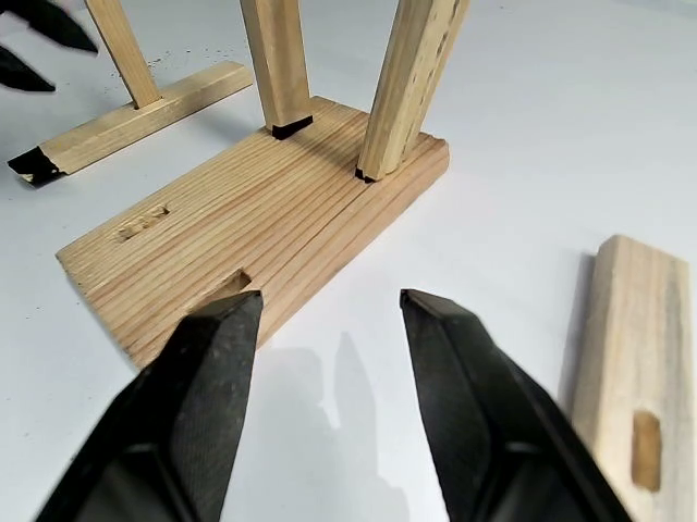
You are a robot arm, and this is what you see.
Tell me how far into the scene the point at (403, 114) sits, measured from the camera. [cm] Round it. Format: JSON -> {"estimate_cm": 17}
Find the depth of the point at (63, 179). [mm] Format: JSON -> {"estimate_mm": 279}
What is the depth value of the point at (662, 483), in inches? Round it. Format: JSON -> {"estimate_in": 4}
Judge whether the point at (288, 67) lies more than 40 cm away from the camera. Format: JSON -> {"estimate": false}
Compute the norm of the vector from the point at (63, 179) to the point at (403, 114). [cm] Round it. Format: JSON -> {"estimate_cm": 29}
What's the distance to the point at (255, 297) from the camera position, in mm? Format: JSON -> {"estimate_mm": 100}
